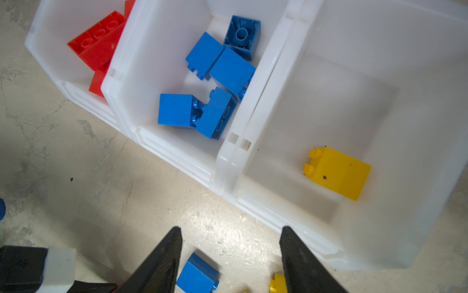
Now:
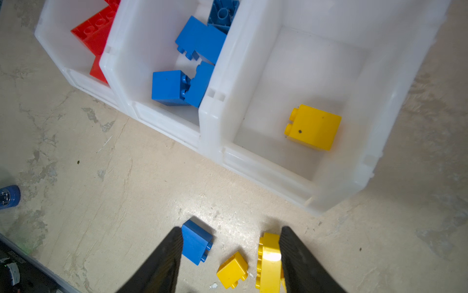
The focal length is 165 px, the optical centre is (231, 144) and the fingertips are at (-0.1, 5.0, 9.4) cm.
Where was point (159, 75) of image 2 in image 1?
[167, 98]
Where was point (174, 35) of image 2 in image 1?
[185, 52]
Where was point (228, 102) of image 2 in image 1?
[252, 150]
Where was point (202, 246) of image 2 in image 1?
[208, 286]
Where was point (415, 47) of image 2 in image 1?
out of view
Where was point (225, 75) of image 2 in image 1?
[251, 119]
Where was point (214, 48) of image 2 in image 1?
[231, 76]
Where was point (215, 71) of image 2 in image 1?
[238, 113]
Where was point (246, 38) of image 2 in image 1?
[277, 79]
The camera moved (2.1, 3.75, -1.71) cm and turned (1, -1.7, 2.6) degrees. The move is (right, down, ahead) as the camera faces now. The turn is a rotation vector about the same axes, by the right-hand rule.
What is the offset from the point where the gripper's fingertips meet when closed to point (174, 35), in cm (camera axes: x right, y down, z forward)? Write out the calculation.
Match in image 1: (185, 52)
Lens distortion: small
Without the rotation = (185, 52) rotated by (-1, 1.7, -2.6) degrees = (187, 58)
Disparity in y = 58 - 35 = 23 px
Pixels from centre = 58 - 144 = -86 px
Depth = (focal length * move down - pixels from centre * move ahead) / disparity = (165 * 3.75 - (-86) * (-1.71)) / 23 = (618.75 - 147.06) / 23 = 471.69 / 23 = 20.5 cm
Right of the camera ≈ -7.1 cm
Down from the camera ≈ -12.7 cm
From the fingertips = (right, down, depth) - fingertips = (-7.1, -12.7, 20.5) - (-0.1, 5.0, 9.4) = (-7.0, -17.7, 11.1) cm
Between the fingers? no
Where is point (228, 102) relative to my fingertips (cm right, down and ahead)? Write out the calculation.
Match in image 1: (252, 150)
Lens distortion: small
Without the rotation = (252, 150) rotated by (-1, 1.7, -2.6) degrees = (257, 152)
Disparity in y = 152 - 102 = 50 px
Pixels from centre = 152 - 144 = 8 px
Depth = (focal length * move down - pixels from centre * move ahead) / disparity = (165 * 3.75 - 8 * (-1.71)) / 50 = (618.75 - (-13.68)) / 50 = 632.43 / 50 = 12.6 cm
Right of the camera ≈ -0.2 cm
Down from the camera ≈ -3.0 cm
From the fingertips = (right, down, depth) - fingertips = (-0.2, -3.0, 12.6) - (-0.1, 5.0, 9.4) = (-0.1, -8.0, 3.2) cm
Between the fingers? no
